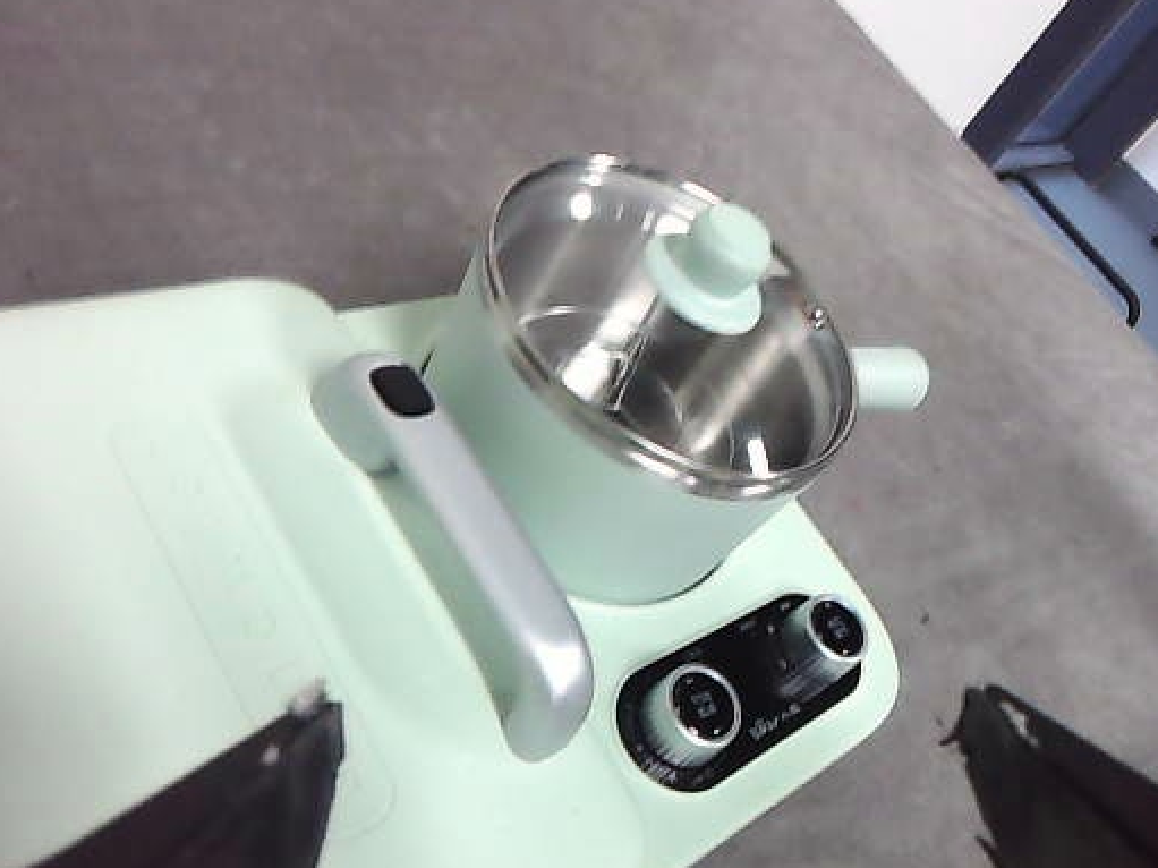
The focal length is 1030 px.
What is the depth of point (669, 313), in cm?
38.7
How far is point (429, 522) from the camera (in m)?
0.323
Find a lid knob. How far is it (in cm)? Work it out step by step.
Location: (708, 270)
Edge pixels: (693, 224), (749, 328)
Span in the image = √((749 - 693)² + (328 - 224)²) = 118 px
Actual span ≈ 4.1 cm
Depth = focal length × actual span / span in the image = 1030 × 4.1 / 118 = 35.8 cm
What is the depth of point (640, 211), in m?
0.423
